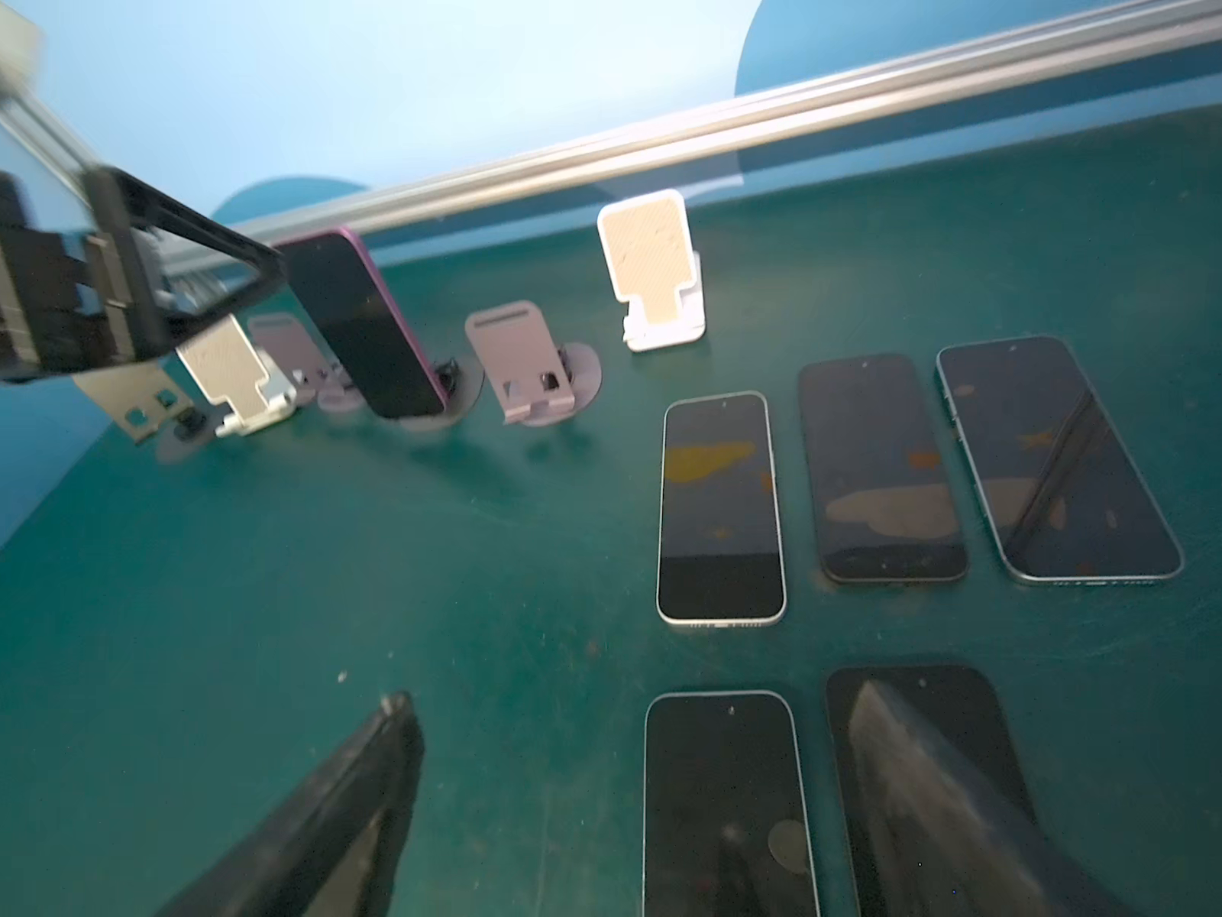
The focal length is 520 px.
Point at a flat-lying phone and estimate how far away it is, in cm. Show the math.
Pixel: (726, 838)
Opposite edges: (644, 803), (804, 803)
Span in the image = 804 − 644 = 160 px
Physical span ≈ 7.0 cm
Depth = focal length × physical span ÷ span in the image = 520 × 7.0 ÷ 160 = 22.8 cm
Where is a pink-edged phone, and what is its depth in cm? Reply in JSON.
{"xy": [334, 278], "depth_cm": 34.8}
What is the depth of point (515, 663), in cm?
29.9
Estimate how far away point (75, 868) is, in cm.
29.8
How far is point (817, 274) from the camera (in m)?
0.43
